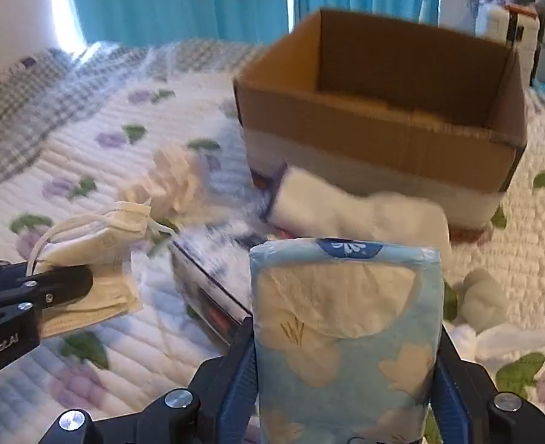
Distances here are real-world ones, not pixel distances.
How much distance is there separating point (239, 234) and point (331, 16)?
277 mm

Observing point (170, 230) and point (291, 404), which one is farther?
point (170, 230)

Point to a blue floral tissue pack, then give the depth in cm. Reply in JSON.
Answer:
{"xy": [344, 358], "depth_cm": 9.0}

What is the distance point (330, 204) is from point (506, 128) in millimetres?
172

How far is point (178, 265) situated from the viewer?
22.4cm

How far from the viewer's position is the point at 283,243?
9.7cm

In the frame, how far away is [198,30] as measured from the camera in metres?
1.482

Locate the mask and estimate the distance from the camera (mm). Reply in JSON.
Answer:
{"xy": [95, 242], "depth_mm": 184}

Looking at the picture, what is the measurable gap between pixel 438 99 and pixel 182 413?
408 mm

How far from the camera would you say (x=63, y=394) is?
210 mm

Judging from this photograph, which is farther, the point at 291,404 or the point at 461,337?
the point at 461,337

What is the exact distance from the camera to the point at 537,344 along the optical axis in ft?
0.646

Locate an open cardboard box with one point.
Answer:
(387, 114)

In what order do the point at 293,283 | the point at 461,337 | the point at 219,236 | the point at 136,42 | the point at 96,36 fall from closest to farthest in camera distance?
the point at 293,283
the point at 461,337
the point at 219,236
the point at 96,36
the point at 136,42

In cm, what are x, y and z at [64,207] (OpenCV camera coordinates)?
(-21.3, -1.5, 34.1)

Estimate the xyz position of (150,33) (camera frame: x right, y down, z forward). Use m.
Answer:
(-0.495, -0.708, 1.264)

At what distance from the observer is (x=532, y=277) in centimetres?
24.3

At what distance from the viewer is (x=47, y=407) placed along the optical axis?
0.200 m

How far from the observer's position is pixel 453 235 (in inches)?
11.27

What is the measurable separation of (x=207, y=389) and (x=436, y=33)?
1.249ft
